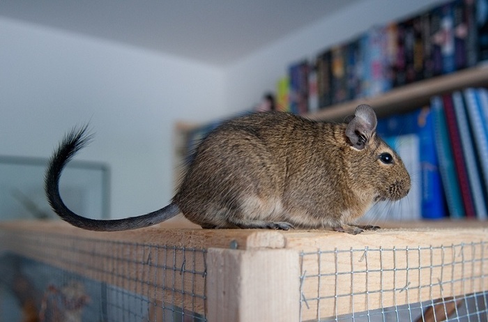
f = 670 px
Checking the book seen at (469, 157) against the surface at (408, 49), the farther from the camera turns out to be the surface at (408, 49).
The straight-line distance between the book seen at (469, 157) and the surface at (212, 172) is eighty-three centimetres.
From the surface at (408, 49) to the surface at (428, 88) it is twenty centimetres.
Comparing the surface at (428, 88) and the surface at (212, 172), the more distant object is the surface at (428, 88).
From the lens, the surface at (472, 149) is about one hundred fifty centimetres away.
